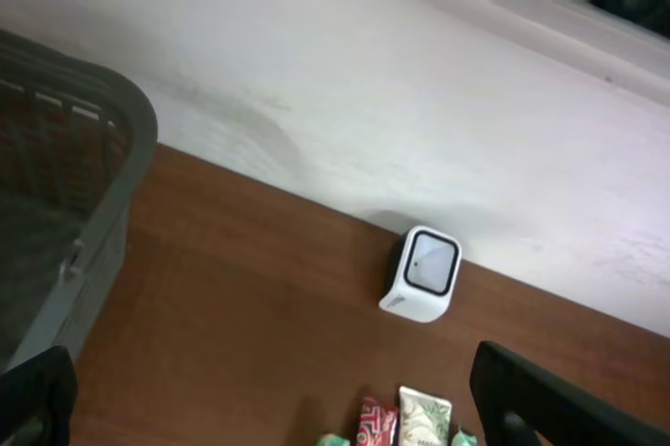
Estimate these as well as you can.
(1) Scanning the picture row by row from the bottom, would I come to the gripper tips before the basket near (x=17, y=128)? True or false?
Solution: True.
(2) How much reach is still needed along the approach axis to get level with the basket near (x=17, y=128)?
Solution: 0.347 metres.
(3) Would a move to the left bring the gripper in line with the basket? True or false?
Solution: True.
